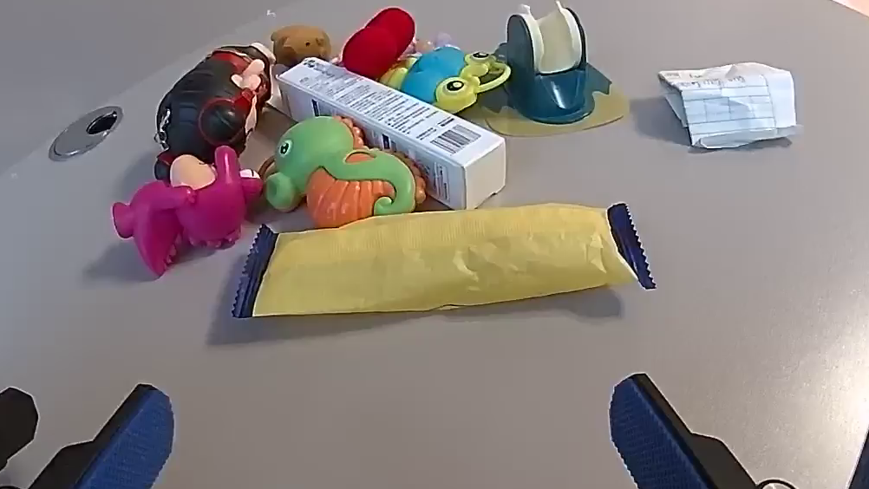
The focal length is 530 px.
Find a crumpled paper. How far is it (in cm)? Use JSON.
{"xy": [730, 102], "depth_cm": 22.5}
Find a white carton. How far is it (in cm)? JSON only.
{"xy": [395, 124], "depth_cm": 23.1}
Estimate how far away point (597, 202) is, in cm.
21.8
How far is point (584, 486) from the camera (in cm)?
13.7
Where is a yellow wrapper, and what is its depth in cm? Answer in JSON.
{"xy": [441, 257], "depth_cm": 18.4}
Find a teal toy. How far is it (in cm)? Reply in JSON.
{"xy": [548, 68], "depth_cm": 25.3}
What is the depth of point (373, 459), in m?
0.15
